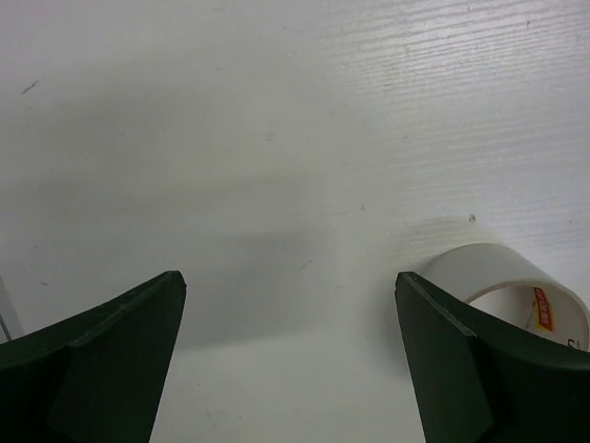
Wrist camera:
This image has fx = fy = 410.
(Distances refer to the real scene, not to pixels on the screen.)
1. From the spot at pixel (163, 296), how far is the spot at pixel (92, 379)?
about 4.4 cm
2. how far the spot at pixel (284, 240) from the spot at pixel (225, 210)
about 3.6 cm
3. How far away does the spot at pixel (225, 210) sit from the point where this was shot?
about 21.7 cm
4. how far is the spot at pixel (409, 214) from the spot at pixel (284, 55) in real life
about 10.3 cm
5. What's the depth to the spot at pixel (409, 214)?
about 21.9 cm
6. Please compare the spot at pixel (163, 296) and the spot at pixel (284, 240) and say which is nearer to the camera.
the spot at pixel (163, 296)
